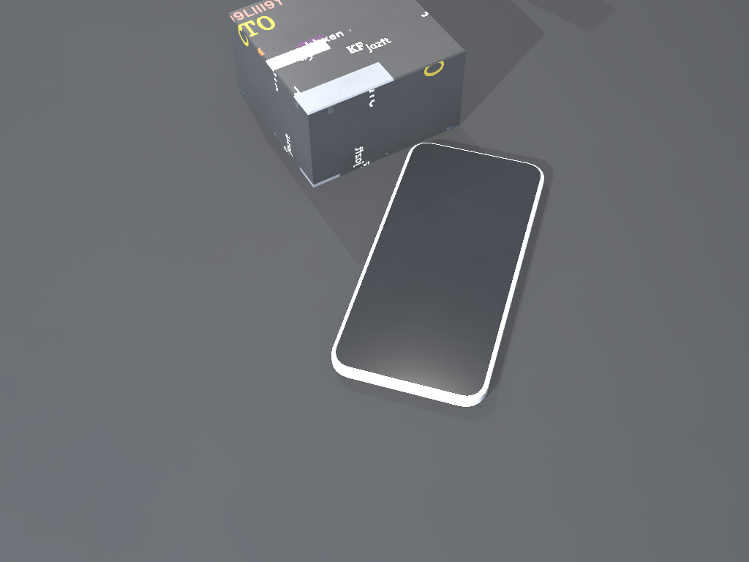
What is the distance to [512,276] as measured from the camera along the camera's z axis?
515mm

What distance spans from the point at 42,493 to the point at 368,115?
9.81 inches

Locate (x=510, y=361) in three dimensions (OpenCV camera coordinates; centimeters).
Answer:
(6.6, 3.9, 49.4)

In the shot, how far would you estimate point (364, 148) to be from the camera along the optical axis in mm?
561

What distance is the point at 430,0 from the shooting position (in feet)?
2.17

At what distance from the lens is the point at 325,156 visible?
0.55 meters

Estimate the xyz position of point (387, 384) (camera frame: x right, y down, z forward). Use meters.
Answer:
(0.006, 0.049, 0.481)

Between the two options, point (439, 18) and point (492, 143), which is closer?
point (492, 143)

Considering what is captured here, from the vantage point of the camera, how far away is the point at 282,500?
45.0 cm

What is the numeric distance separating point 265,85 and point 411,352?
0.583 feet

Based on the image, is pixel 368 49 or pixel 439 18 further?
pixel 439 18

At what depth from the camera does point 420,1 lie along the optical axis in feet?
2.17

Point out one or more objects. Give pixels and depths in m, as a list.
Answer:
- phone [441, 275]: 0.515 m

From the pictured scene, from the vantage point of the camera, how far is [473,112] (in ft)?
1.97

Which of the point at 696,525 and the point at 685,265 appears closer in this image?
the point at 696,525

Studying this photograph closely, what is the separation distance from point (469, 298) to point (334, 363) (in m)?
0.08

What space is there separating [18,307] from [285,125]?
170mm

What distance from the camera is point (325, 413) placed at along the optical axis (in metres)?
0.48
